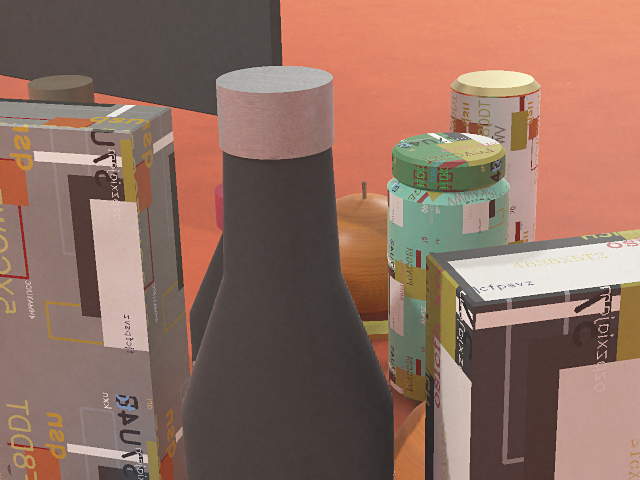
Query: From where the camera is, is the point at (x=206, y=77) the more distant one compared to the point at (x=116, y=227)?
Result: yep
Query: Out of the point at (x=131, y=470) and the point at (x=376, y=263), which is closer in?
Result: the point at (x=131, y=470)
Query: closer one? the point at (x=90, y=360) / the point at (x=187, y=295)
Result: That's the point at (x=90, y=360).
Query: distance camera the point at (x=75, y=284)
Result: Looks like 51.3 centimeters.
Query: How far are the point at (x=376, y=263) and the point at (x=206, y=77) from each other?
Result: The distance is about 15.2 centimeters.
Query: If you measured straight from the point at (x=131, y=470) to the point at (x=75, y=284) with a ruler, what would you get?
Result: approx 8.9 centimeters
